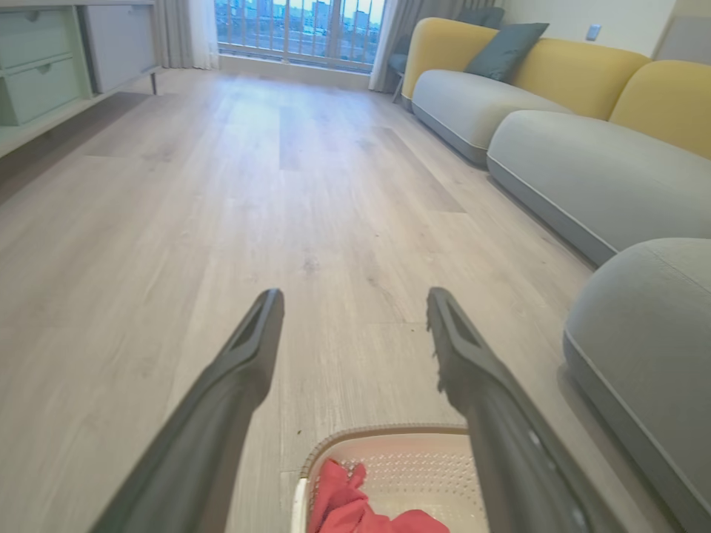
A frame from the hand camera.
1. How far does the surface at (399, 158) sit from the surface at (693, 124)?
About 1.28 m apart.
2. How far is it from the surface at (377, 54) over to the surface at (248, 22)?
Roughly 1.28 m.
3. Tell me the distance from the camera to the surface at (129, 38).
1.75 m.
